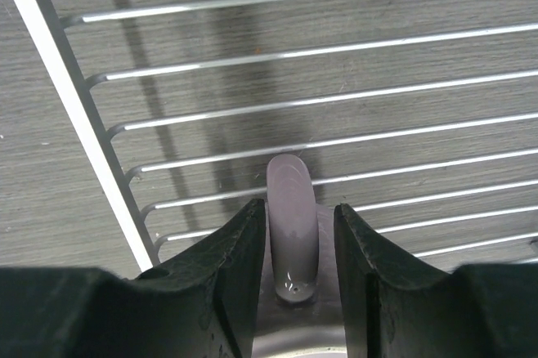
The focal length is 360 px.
1. Compute the distance along the gripper's forward axis from the finger tips to the dish rack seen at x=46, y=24. Use a full sentence.
Counting only the direction the gripper points, the dish rack is ahead of the jaw tips by 2.6 cm.
2. Work out how far left or right the dish rack is from the claw. Use a full sentence.
The side-to-side move that centers the gripper on the dish rack is 8.1 cm left.
